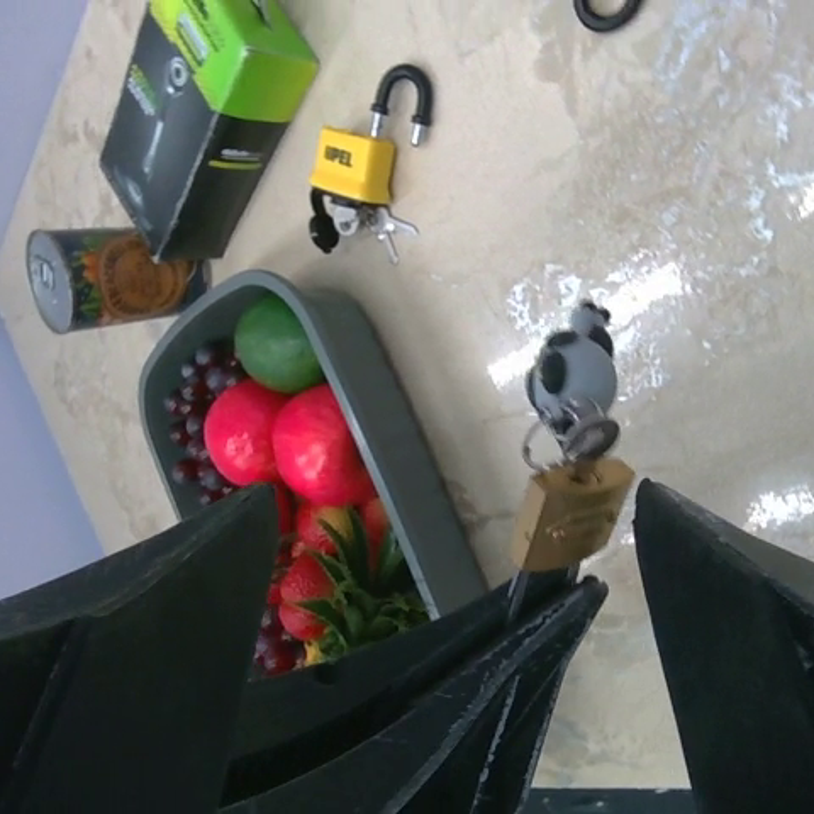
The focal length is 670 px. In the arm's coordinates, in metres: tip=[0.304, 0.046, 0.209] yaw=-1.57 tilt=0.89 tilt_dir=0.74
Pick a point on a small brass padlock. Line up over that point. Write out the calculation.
Small brass padlock: pixel (574, 501)
Going straight down, the gripper lands at: (744, 369)
Gap right in the image ≈ 0.015 m, after correcting for the viewing angle (in raw pixels, the point is left of the landing spot)
Gap up in the image ≈ -0.005 m
Image right, in the arm's axes = (cos(yaw), sin(yaw)) = (cos(-1.57), sin(-1.57)) = (0.001, -1.000)
Image up, in the arm's axes = (-sin(yaw), cos(yaw)) = (1.000, 0.001)
Move = gap right × image right + gap up × image up = 0.015 × (0.001, -1.000) + (-0.005) × (1.000, 0.001) = (-0.005, -0.015) m
Target = tip + move = (0.304, 0.046) + (-0.005, -0.015) = (0.299, 0.031) m
Distance to move = √((-0.005)² + (-0.015)²) = 0.016 m
Lined up before the move (within 0.02 m)? 0.016 < 0.02, so yes
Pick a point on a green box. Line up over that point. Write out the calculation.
Green box: pixel (219, 77)
Going straight down, the gripper lands at: (744, 369)
Gap right in the image ≈ -0.291 m
Gap up in the image ≈ 0.148 m
Image right, in the arm's axes = (cos(yaw), sin(yaw)) = (cos(-1.57), sin(-1.57)) = (0.001, -1.000)
Image up, in the arm's axes = (-sin(yaw), cos(yaw)) = (1.000, 0.001)
Move = gap right × image right + gap up × image up = -0.291 × (0.001, -1.000) + 0.148 × (1.000, 0.001) = (0.148, 0.291) m
Target = tip + move = (0.304, 0.046) + (0.148, 0.291) = (0.452, 0.337) m
Distance to move = √(0.148² + 0.291²) = 0.326 m
Lined up before the move (within 0.02 m)? 0.326 ≥ 0.02, so no
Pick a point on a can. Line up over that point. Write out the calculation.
Can: pixel (95, 278)
Going straight down, the gripper lands at: (744, 369)
Gap right in the image ≈ -0.411 m
Gap up in the image ≈ 0.029 m
Image right, in the arm's axes = (cos(yaw), sin(yaw)) = (cos(-1.57), sin(-1.57)) = (0.001, -1.000)
Image up, in the arm's axes = (-sin(yaw), cos(yaw)) = (1.000, 0.001)
Move = gap right × image right + gap up × image up = -0.411 × (0.001, -1.000) + 0.029 × (1.000, 0.001) = (0.029, 0.411) m
Target = tip + move = (0.304, 0.046) + (0.029, 0.411) = (0.333, 0.457) m
Distance to move = √(0.029² + 0.411²) = 0.412 m
Lined up before the move (within 0.02 m)? 0.412 ≥ 0.02, so no
